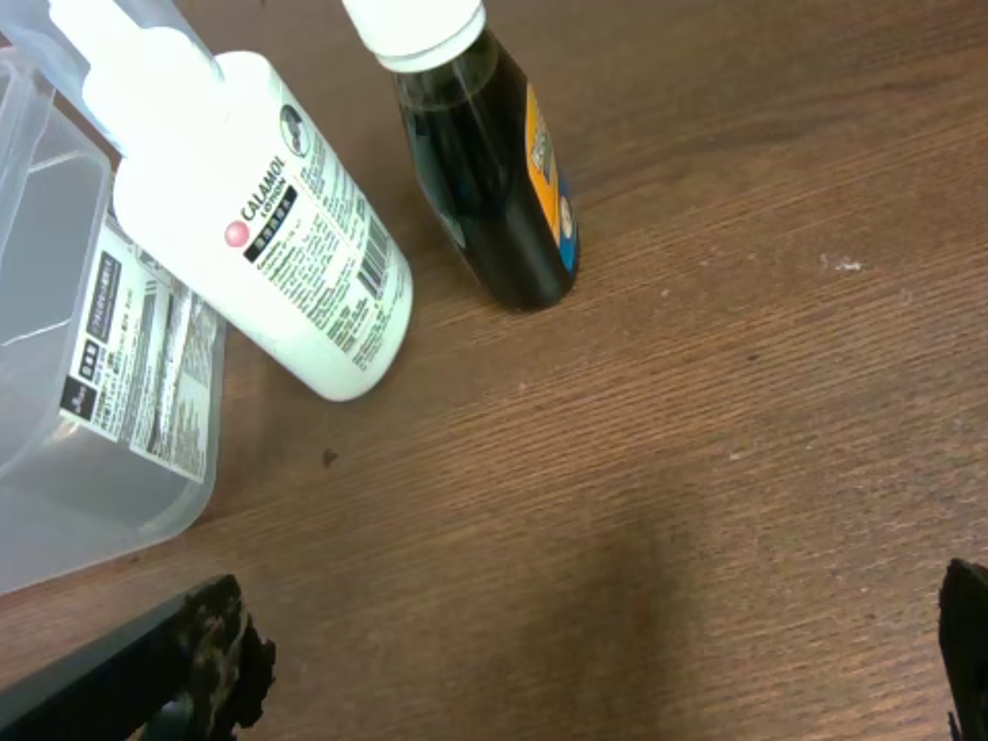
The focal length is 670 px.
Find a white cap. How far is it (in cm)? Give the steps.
Pixel: (418, 31)
Opposite edges: (361, 37), (476, 37)
Span in pixels = 476 - 361 = 115 px
True span ~ 2.6 cm
Depth = focal length * true span / span in pixels = 670 * 2.6 / 115 = 15.1 cm
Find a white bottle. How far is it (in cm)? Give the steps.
Pixel: (239, 202)
Opposite edges: (143, 243), (310, 123)
Span in pixels = sqrt((310 - 143)**2 + (243 - 123)**2) = 206 px
True span ~ 5.2 cm
Depth = focal length * true span / span in pixels = 670 * 5.2 / 206 = 16.9 cm
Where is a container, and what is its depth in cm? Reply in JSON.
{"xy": [44, 497], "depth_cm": 18.5}
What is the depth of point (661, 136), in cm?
25.4
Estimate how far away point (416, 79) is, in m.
0.157
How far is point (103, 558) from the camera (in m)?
0.221
